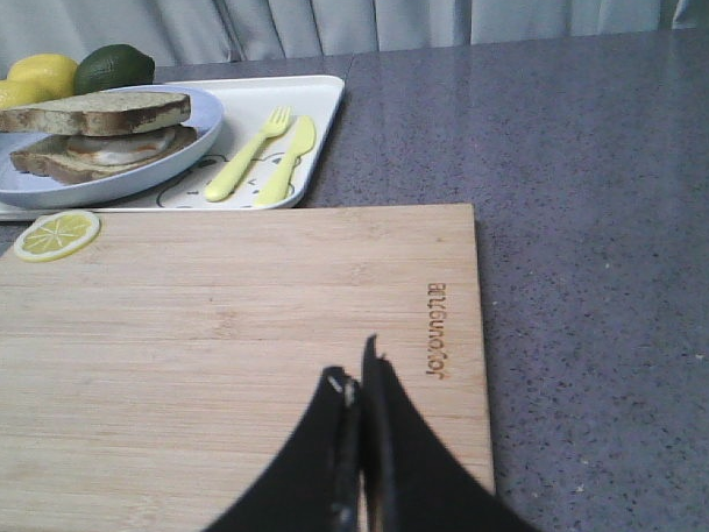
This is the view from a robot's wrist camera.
| distance from the point at x=645, y=452 to the point at x=479, y=350 (cm) | 8.3 |
| distance from the point at x=529, y=199 to the point at x=311, y=523 (cm) | 38.7 |
| distance from the point at x=676, y=473 to the point at x=673, y=403 (cm) | 3.8 |
| the point at x=645, y=452 distance from lens (cm) | 25.8 |
| measured depth of the point at x=479, y=350 (cm) | 29.1 |
| distance camera to the point at x=529, y=199 (cm) | 42.1 |
